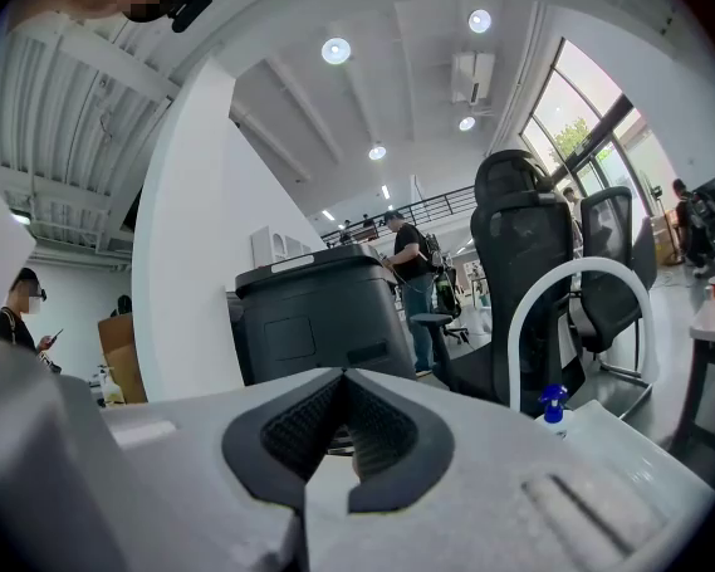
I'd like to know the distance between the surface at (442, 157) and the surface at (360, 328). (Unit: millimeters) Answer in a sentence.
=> Between the surface at (442, 157) and the surface at (360, 328), the distance is 6295 millimeters.
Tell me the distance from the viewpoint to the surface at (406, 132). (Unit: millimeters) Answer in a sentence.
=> The camera is separated from the surface at (406, 132) by 4399 millimeters.
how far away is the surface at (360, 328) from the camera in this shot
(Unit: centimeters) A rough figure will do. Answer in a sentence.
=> The depth of the surface at (360, 328) is 54 centimeters.
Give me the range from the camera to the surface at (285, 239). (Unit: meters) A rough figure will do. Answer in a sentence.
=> From the lens, the surface at (285, 239) is about 2.16 meters away.
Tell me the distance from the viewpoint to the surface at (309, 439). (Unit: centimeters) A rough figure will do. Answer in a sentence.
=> In camera coordinates, the surface at (309, 439) has a depth of 8 centimeters.
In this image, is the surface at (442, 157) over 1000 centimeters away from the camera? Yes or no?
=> no
